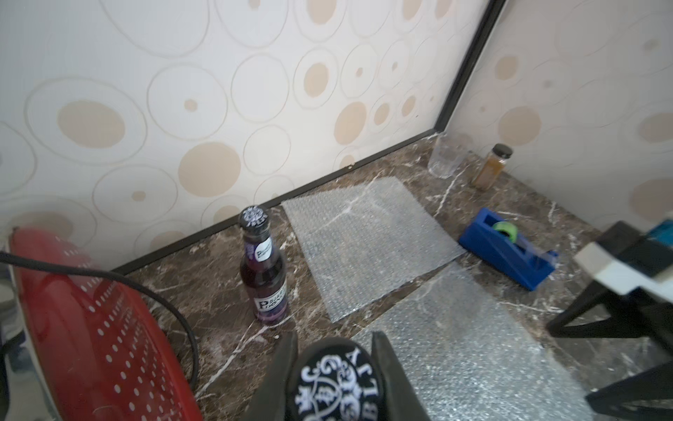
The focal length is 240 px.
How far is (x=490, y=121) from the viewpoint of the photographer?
738 millimetres

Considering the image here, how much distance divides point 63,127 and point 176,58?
0.148m

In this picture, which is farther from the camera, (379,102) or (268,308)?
(379,102)

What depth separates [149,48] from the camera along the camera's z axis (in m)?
0.278

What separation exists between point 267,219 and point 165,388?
0.662 feet

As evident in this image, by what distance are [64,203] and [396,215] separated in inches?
21.59

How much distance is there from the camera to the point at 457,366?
35.2 centimetres

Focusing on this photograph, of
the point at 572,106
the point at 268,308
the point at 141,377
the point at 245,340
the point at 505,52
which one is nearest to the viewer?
the point at 141,377

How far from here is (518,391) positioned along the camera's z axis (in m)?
0.340

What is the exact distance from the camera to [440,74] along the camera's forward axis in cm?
69.2

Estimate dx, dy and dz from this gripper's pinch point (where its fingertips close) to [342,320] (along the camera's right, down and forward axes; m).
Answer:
(0.014, 0.114, 0.281)

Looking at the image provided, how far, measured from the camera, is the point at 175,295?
0.370 meters

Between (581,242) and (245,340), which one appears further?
(581,242)

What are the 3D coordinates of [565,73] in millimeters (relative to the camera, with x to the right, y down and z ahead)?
(569, -315, 577)

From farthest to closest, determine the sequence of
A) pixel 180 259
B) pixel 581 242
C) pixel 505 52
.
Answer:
pixel 505 52 → pixel 581 242 → pixel 180 259

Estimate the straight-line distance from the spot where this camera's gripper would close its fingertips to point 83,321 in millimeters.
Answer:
214

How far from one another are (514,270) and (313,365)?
520 millimetres

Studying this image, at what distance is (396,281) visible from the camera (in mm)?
427

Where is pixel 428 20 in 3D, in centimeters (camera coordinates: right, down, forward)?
(21.5, -40.2, 53.3)

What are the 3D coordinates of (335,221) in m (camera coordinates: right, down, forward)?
(0.004, 0.022, 0.501)

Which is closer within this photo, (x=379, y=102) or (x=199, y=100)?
(x=199, y=100)

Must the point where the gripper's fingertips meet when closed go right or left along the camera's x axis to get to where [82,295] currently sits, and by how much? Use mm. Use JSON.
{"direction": "left", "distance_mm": 215}

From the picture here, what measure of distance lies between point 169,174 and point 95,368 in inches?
11.18

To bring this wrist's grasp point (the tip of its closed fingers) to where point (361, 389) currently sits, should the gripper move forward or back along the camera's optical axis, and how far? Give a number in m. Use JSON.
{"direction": "back", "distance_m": 0.033}

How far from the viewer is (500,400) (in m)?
0.330

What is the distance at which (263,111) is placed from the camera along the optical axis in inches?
16.53

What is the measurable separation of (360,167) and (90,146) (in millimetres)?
530
